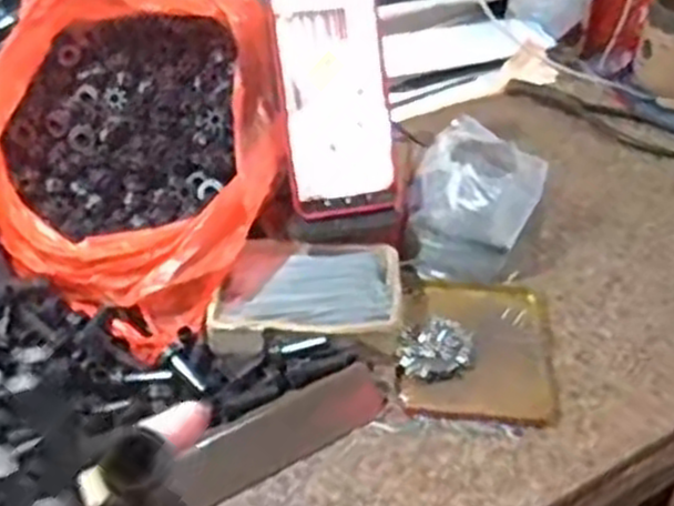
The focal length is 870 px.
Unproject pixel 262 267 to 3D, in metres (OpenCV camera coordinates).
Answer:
(-0.053, 0.010, 0.612)

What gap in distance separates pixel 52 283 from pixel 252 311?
131 mm

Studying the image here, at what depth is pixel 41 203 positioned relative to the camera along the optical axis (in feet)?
2.002

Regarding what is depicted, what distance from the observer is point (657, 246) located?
67.3 cm

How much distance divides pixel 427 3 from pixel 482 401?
0.468 meters

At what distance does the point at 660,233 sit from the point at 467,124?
17.5 centimetres

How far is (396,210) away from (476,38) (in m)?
0.336

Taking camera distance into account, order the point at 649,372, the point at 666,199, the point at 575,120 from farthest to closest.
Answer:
1. the point at 575,120
2. the point at 666,199
3. the point at 649,372

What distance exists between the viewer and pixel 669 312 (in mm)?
626

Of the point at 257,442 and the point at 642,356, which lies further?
the point at 642,356

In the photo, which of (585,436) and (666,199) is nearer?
(585,436)

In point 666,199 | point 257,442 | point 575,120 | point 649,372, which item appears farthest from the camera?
point 575,120

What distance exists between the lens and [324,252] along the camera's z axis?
2.068 feet

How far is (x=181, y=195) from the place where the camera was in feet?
2.011

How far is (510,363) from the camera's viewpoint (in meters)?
0.593

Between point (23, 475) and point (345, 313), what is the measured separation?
0.222m

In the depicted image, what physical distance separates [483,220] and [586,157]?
21.4 cm

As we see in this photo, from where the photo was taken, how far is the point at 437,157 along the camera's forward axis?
2.125 ft

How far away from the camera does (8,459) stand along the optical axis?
51.5 cm

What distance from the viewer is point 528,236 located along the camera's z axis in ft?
2.279

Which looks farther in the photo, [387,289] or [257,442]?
[387,289]

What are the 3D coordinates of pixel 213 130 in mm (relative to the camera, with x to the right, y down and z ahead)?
(-91, -90, 631)

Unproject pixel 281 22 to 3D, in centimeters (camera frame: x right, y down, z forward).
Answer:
(-3.9, -16.1, 59.5)
